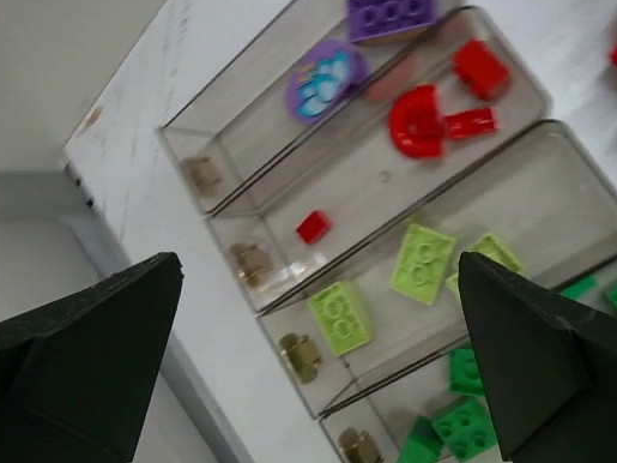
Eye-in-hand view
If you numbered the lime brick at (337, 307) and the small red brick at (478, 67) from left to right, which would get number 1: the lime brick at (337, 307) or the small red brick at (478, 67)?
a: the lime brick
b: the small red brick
a

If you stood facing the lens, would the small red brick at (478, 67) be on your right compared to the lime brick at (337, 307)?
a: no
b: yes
a

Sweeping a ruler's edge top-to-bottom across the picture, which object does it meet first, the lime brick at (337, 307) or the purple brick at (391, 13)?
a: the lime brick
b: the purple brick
b

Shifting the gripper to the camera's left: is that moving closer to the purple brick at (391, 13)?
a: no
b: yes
a

